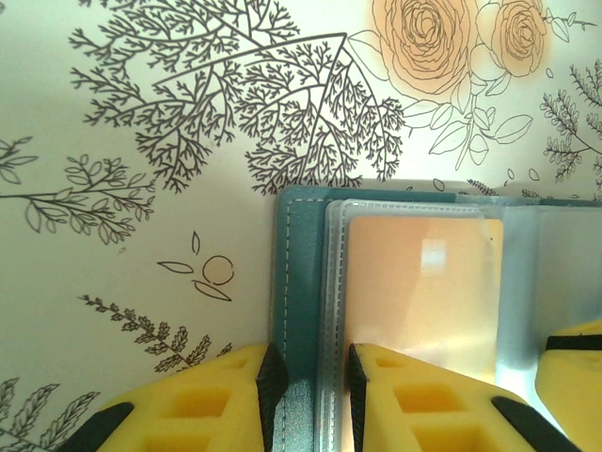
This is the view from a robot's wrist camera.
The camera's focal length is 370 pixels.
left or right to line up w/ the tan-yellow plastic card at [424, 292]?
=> Confirmed: right.
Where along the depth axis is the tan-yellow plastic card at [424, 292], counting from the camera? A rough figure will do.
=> I'd say 105 mm.
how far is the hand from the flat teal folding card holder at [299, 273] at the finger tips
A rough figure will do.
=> 23 mm in a straight line.
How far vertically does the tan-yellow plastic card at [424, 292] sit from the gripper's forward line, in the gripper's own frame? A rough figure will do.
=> A correction of 9 mm up.
